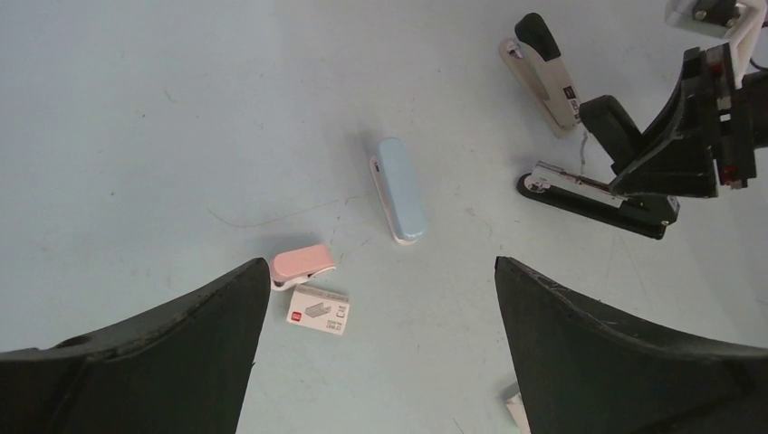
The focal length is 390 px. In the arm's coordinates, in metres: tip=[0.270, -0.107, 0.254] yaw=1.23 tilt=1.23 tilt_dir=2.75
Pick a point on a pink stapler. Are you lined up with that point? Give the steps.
Pink stapler: pixel (300, 264)
Going straight down, the gripper lands at: (347, 318)
Error right in the picture ≈ -0.044 m
Error up in the picture ≈ 0.044 m
Picture right, in the arm's axes = (cos(yaw), sin(yaw)) = (cos(1.23), sin(1.23)) = (0.334, 0.942)
Picture up, in the arm's axes = (-sin(yaw), cos(yaw)) = (-0.942, 0.334)
Move = error right × picture right + error up × picture up = -0.044 × (0.334, 0.942) + 0.044 × (-0.942, 0.334) = (-0.056, -0.027) m
Goal = tip + move = (0.270, -0.107) + (-0.056, -0.027) = (0.214, -0.134) m
Length of the move = √((-0.056)² + (-0.027)²) = 0.062 m
Lined up (within 0.02 m)? 0.062 ≥ 0.02, so no
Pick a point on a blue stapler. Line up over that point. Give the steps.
Blue stapler: pixel (390, 162)
Going straight down, the gripper lands at: (347, 318)
Error right in the picture ≈ 0.036 m
Error up in the picture ≈ 0.147 m
Picture right, in the arm's axes = (cos(yaw), sin(yaw)) = (cos(1.23), sin(1.23)) = (0.334, 0.942)
Picture up, in the arm's axes = (-sin(yaw), cos(yaw)) = (-0.942, 0.334)
Move = error right × picture right + error up × picture up = 0.036 × (0.334, 0.942) + 0.147 × (-0.942, 0.334) = (-0.126, 0.083) m
Goal = tip + move = (0.270, -0.107) + (-0.126, 0.083) = (0.144, -0.024) m
Length of the move = √((-0.126)² + 0.083²) = 0.151 m
Lined up already (within 0.02 m)? 0.151 ≥ 0.02, so no
